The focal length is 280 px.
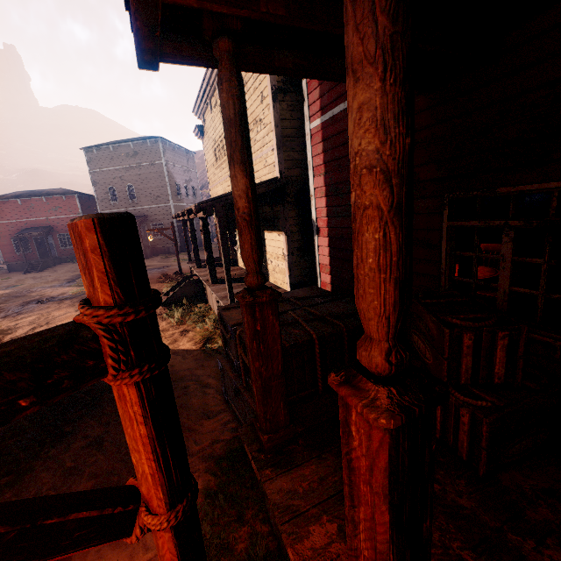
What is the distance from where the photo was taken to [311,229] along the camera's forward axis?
8195 mm

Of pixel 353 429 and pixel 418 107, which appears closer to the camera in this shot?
pixel 353 429

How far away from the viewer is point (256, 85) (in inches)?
307

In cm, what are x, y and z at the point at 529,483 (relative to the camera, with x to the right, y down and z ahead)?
(205, 167, 231)

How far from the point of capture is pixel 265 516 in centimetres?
321

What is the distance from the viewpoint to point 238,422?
4.68 m

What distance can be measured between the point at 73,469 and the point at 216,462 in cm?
215

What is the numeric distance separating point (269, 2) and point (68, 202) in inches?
1367

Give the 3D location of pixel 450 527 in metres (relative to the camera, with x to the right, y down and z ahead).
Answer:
(1.25, 1.82, 2.07)

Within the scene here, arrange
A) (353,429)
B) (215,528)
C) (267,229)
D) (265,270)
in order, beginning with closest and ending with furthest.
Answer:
(353,429), (215,528), (267,229), (265,270)

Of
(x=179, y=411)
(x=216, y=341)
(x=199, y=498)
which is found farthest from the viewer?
(x=216, y=341)

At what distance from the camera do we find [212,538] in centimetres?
297

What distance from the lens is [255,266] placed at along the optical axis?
2.52 meters

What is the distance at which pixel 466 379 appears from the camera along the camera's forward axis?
2516 mm

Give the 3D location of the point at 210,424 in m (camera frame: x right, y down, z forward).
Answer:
(-1.18, 2.43, 4.73)

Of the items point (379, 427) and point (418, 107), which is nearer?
point (379, 427)

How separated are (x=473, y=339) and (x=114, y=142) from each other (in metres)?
33.8

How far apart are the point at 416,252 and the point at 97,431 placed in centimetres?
601

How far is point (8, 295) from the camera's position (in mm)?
17062

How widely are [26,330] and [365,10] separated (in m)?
13.8

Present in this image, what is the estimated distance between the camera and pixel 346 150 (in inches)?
199

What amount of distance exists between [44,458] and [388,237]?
20.0 feet

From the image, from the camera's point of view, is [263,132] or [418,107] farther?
[263,132]
